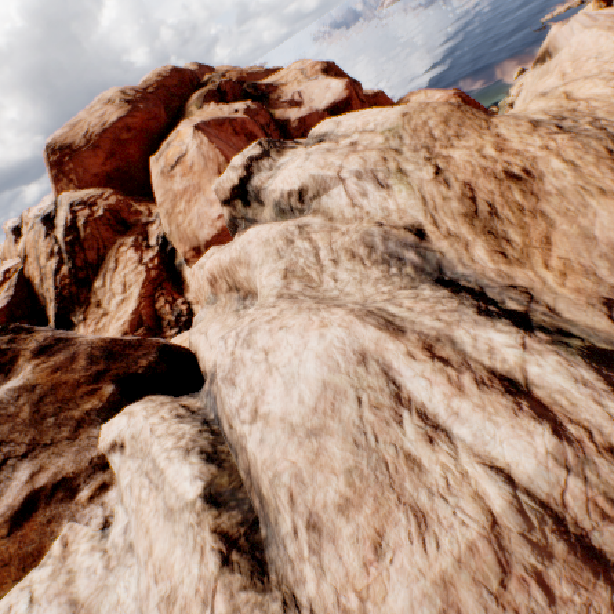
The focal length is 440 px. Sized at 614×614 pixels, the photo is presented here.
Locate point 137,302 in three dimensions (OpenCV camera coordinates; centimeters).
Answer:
(-1349, -42, 3383)

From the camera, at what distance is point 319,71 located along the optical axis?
160 ft

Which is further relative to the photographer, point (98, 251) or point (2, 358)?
point (98, 251)

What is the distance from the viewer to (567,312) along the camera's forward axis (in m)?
2.80

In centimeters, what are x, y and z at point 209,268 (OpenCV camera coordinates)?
(-131, -53, 569)

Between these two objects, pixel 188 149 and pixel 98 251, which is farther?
pixel 98 251

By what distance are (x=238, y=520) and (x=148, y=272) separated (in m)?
33.9

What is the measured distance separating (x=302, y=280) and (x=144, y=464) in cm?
202

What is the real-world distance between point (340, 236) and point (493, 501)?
240cm

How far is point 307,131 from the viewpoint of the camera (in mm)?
40760

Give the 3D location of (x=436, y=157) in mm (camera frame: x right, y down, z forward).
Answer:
(1082, -1277, 3784)

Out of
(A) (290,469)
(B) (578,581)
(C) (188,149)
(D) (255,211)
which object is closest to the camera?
(B) (578,581)

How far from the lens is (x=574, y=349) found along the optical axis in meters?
2.57

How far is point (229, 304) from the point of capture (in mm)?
5491

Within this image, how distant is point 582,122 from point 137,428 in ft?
14.8

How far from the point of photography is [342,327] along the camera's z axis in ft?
9.26

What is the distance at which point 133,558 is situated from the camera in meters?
3.10

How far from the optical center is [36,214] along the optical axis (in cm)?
3828

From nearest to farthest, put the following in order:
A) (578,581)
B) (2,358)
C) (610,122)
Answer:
(578,581) → (610,122) → (2,358)

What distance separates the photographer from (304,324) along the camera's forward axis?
2986mm

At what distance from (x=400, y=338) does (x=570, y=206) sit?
156 centimetres

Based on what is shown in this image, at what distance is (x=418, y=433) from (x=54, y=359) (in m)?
4.15

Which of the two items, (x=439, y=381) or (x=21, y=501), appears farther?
(x=21, y=501)
